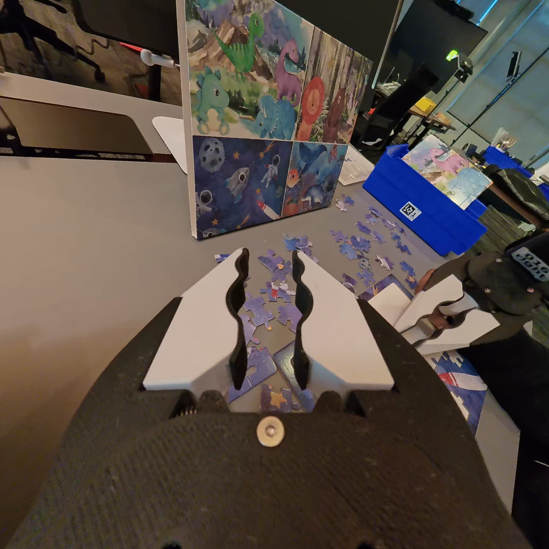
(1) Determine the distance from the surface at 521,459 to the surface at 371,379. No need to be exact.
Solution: 45 centimetres
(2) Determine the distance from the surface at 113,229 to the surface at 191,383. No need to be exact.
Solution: 24 centimetres
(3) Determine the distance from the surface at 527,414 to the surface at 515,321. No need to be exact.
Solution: 19 centimetres
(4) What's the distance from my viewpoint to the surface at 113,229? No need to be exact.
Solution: 24 centimetres
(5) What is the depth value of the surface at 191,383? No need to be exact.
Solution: 6 centimetres
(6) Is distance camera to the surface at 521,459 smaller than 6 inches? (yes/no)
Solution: No
